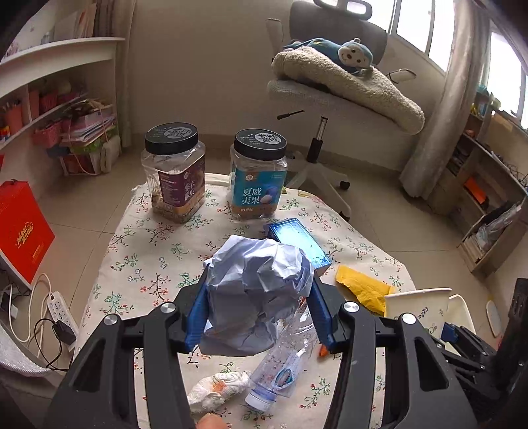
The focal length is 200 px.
which direction does the blue monkey plush need to be dragged to reach the blue label, right or left?
left

The blue label narrower than 2 inches?
no

If the blue monkey plush were slid to the blue label, which way would it move in the image, down or up?
down

